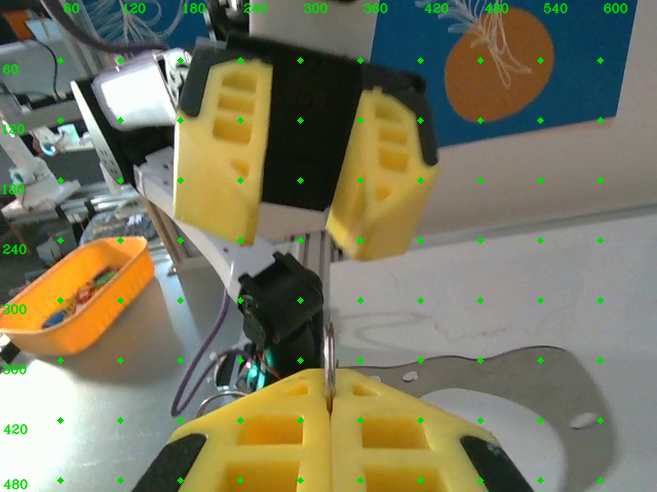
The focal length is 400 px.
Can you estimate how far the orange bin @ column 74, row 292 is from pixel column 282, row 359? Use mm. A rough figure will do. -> roughly 492 mm
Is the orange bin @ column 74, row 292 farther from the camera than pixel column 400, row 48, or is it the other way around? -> the orange bin @ column 74, row 292
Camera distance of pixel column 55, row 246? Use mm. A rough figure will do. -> roughly 2485 mm
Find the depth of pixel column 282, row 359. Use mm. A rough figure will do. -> roughly 453 mm
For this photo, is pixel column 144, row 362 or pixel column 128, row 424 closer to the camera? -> pixel column 128, row 424
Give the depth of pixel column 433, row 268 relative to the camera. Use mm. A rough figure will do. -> roughly 620 mm
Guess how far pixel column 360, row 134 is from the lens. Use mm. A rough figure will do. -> roughly 130 mm
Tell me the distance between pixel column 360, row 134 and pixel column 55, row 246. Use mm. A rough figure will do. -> roughly 2905 mm
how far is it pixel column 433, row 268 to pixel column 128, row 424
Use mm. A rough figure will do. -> roughly 462 mm
